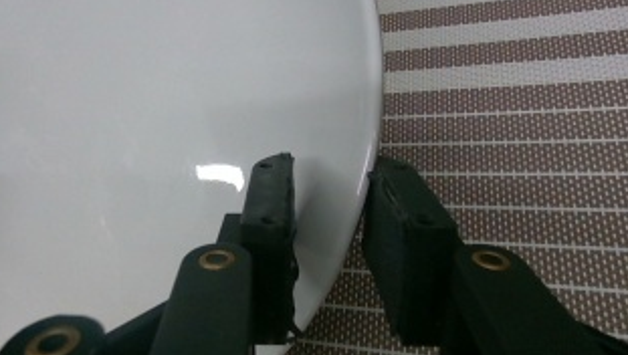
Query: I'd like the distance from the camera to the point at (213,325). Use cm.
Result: Roughly 5.6 cm.
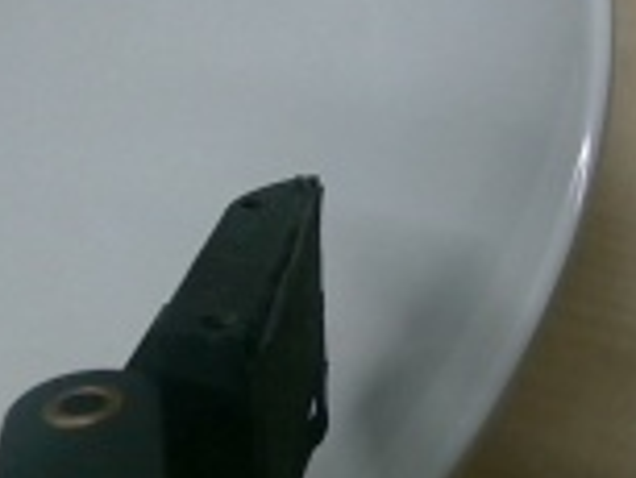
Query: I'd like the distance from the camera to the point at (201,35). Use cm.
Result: Roughly 17.4 cm.
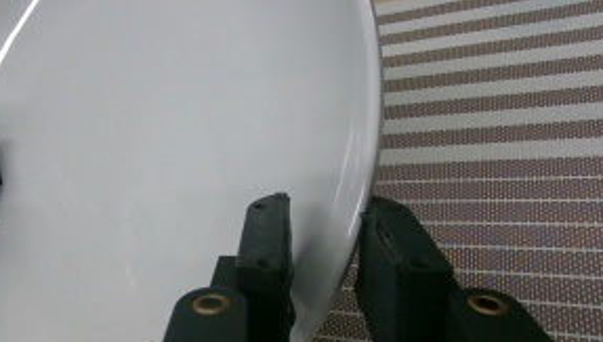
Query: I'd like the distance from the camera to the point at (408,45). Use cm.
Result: Roughly 31.4 cm.
